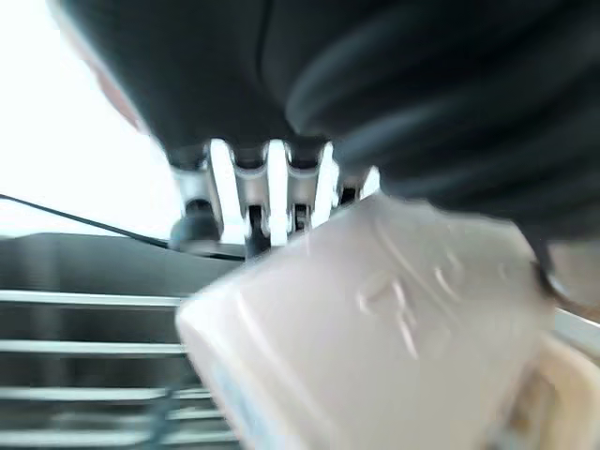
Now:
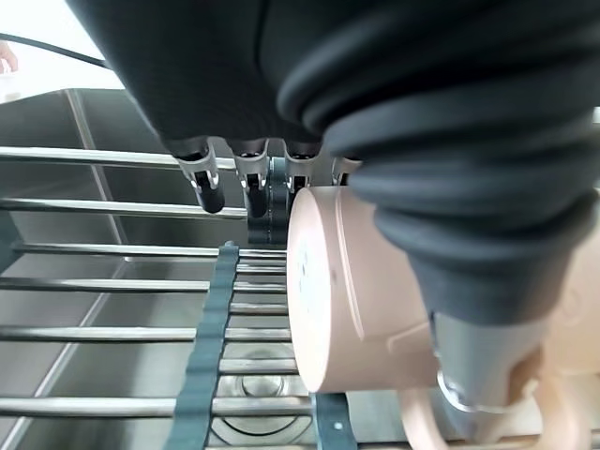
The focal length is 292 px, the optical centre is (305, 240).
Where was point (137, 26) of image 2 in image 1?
on the gripper
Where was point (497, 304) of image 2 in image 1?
moved
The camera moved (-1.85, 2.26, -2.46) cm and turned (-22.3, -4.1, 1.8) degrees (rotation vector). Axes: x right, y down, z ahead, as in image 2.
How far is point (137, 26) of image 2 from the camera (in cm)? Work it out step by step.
In image 1: it moves with the camera, so can't triangulate
Depth: about 5.8 cm
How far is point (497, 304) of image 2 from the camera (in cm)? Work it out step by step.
In image 1: it moved, so can't triangulate
Depth: about 6.2 cm
